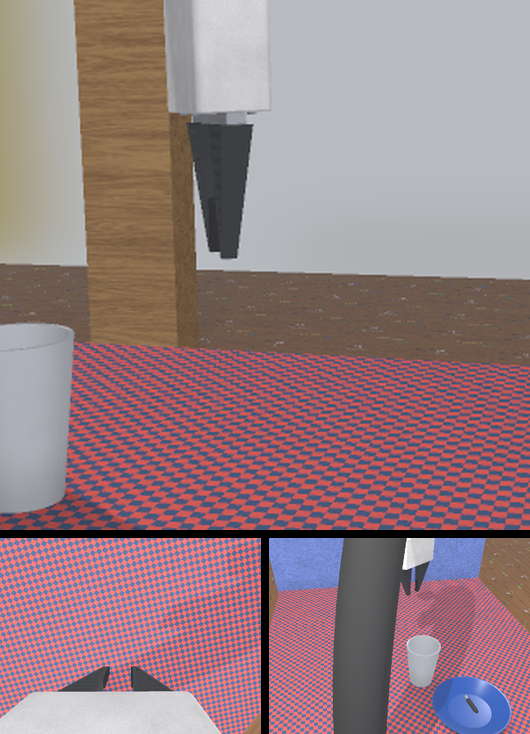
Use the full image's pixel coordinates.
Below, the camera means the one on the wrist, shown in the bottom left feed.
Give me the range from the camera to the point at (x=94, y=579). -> 11.3in
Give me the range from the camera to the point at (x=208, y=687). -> 12.8in
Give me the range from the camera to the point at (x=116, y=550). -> 11.0in
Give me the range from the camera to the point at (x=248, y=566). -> 11.3in
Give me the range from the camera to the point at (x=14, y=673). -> 12.3in
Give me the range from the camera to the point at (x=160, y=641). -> 12.1in
